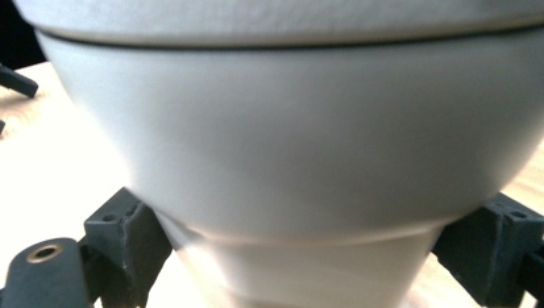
1. Please give distance of pixel <107, 167> from the white cup located at <307, 146>. Answer in a sentence.
The segment joining pixel <107, 167> and the white cup located at <307, 146> has a length of 10.3 inches.
2. What's the distance from my viewpoint to the white cup located at <307, 146>? Answer in a sentence.
The white cup located at <307, 146> appears at a camera distance of 1.7 inches.
3. Give me the depth of pixel <534, 244>. Tell me briefly.
The scene depth at pixel <534, 244> is 2.5 inches.
4. Looking at this photo, what's the depth of pixel <469, 236>? Tell me briefly.
Pixel <469, 236> has a depth from the camera of 2.9 inches.
5. Tell me the distance from the viewpoint to pixel <107, 167>. Tell me briefly.
In camera coordinates, pixel <107, 167> has a depth of 10.1 inches.
6. Tell me which of pixel <339, 182> and pixel <90, 199> sits nearer to the lens. Answer in a sentence.
Checking pixel <339, 182> against pixel <90, 199>, the one with less depth is pixel <339, 182>.
7. Tell me the distance between pixel <530, 262> and pixel <339, 182>. Tell me briefly.
From pixel <530, 262> to pixel <339, 182> it is 2.1 inches.
